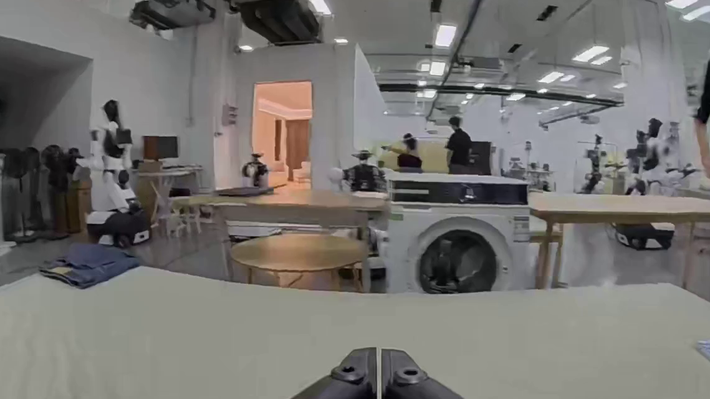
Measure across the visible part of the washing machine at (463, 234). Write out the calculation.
True size ≈ 59.7 cm
Edges: (386, 232), (529, 236)
Size in pixels = √((529 - 386)² + (236 - 232)²) = 143 px
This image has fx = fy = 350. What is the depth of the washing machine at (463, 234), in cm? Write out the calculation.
Depth = focal length · true size / size in pixels = 350 · 59.7 / 143 = 146.1 cm
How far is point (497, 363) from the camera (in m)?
0.561
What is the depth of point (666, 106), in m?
4.900
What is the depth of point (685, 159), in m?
4.785
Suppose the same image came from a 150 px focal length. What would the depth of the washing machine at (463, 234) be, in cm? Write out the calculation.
Depth = focal length · true size / size in pixels = 150 · 59.7 / 143 = 62.6 cm
